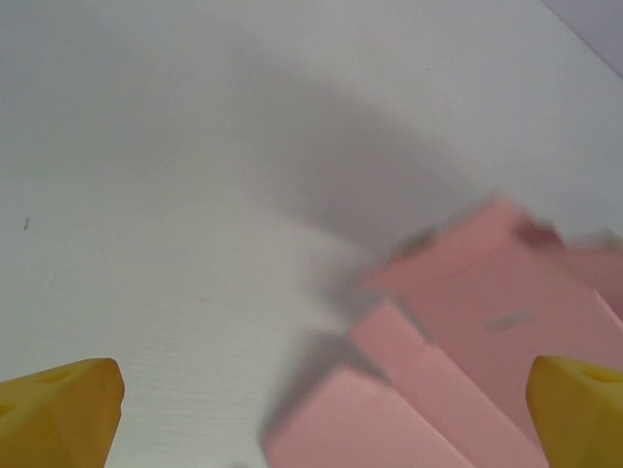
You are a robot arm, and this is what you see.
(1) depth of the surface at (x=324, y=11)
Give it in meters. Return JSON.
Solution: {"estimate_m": 0.334}
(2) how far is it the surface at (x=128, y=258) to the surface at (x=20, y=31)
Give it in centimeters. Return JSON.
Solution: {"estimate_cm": 13.7}
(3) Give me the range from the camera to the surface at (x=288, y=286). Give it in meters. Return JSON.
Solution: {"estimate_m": 0.284}
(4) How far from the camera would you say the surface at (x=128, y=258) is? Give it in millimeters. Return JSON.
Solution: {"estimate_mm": 232}
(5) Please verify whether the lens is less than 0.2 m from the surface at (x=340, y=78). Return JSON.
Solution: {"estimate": false}
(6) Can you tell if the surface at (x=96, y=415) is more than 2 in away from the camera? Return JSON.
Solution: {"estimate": true}
